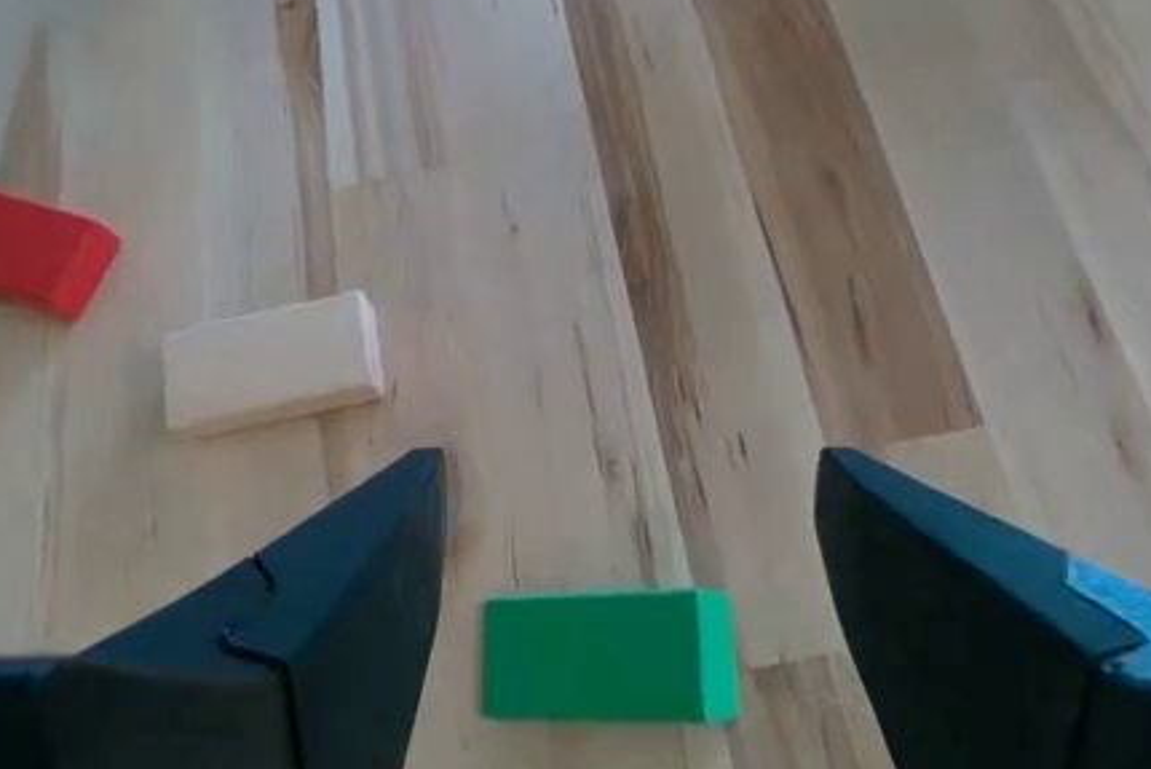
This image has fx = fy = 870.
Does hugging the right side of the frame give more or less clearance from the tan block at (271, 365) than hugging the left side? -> more
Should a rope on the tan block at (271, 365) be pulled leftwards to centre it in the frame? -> no
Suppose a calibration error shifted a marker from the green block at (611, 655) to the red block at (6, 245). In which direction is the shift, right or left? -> left
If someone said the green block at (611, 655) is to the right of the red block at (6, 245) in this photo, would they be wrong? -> no
